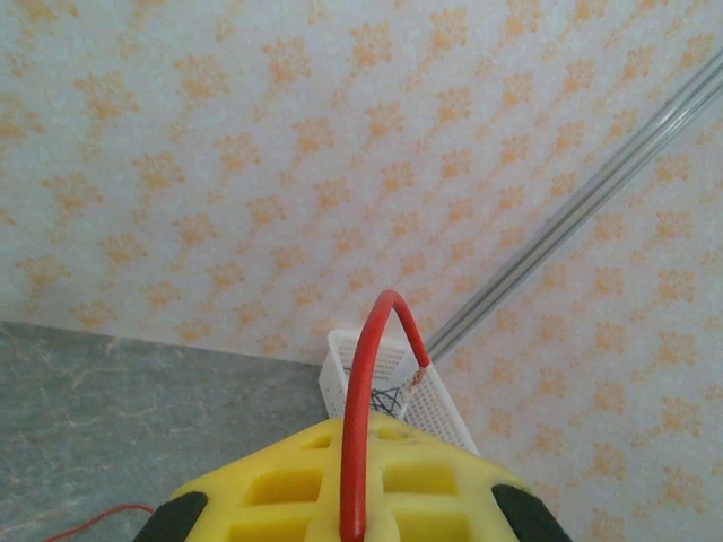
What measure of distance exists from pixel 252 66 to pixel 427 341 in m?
0.66

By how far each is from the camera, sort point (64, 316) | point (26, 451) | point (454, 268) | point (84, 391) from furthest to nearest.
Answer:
1. point (454, 268)
2. point (64, 316)
3. point (84, 391)
4. point (26, 451)

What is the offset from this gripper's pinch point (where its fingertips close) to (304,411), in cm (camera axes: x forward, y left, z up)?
(67.4, 9.0, -20.7)

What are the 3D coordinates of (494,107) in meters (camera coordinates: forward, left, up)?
(0.601, -0.188, 0.223)

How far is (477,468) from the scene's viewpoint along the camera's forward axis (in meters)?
0.07

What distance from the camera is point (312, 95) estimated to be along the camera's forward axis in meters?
0.51

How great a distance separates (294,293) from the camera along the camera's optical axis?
724mm

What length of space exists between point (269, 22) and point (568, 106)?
44.1cm

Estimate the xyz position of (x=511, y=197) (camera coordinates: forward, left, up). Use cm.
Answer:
(73.2, -25.6, 12.4)

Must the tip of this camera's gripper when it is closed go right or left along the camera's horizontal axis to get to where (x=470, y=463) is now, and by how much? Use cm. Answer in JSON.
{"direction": "right", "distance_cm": 1.7}

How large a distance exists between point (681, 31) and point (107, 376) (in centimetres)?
92.4

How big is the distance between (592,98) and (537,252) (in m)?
0.27

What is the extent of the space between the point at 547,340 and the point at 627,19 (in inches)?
19.52

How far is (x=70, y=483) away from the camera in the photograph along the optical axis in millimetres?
489

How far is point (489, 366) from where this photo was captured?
0.86 meters

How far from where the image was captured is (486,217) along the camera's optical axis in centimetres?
74.5

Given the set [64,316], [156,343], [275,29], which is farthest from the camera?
[156,343]

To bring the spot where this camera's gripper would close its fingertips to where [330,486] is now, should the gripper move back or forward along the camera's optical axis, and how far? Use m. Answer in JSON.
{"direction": "back", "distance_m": 0.029}

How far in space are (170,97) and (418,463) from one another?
1.614 ft

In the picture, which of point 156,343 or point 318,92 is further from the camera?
point 156,343

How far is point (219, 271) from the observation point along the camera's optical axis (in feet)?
2.11

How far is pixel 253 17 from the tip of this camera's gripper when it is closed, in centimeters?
45.9

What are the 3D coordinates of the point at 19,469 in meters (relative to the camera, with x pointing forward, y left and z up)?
(0.472, 0.360, -0.211)

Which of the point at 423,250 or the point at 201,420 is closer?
the point at 201,420

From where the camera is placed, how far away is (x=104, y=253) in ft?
1.84

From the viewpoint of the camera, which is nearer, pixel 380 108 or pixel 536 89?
pixel 380 108

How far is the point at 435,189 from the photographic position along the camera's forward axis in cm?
66.8
